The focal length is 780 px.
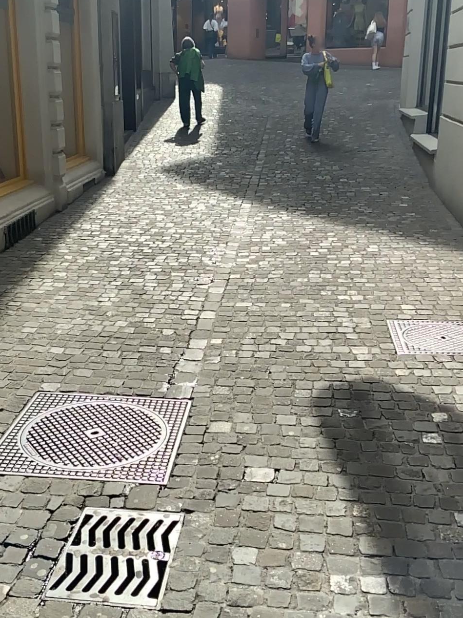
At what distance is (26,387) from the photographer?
3943 mm

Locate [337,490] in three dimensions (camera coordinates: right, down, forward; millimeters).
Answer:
(415, 710, 3070)

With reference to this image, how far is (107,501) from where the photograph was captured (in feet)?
9.81

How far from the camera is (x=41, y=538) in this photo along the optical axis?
274 cm

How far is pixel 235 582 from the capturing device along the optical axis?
254cm

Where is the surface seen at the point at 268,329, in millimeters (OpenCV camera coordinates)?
(224, 124, 4786)

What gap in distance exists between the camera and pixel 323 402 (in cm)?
384

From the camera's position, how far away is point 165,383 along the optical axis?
409 cm

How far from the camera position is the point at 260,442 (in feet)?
11.4

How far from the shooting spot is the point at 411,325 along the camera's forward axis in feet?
15.6

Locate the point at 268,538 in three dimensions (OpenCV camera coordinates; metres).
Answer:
(0.13, 0.81, 2.78)

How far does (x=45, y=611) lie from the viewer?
93.8 inches
